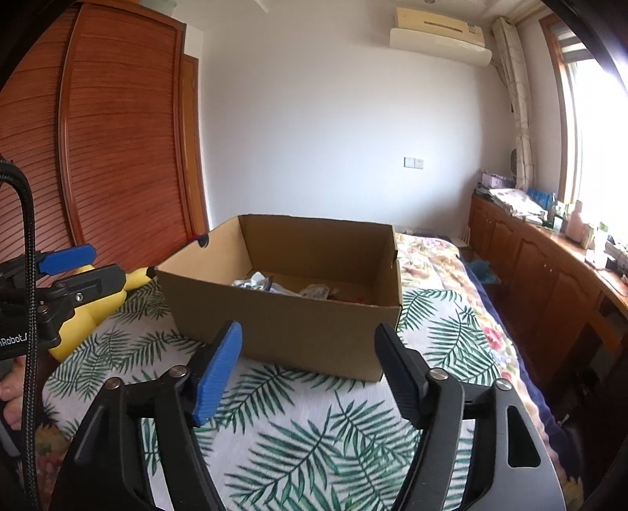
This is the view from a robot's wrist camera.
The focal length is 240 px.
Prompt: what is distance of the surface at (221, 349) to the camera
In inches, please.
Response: 3.5 in.

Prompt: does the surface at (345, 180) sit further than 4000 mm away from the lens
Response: No.

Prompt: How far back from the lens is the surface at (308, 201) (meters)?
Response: 2.061 m.

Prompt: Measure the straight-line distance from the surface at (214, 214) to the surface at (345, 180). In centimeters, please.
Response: 131.6 cm.

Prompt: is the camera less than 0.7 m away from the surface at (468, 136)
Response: No.

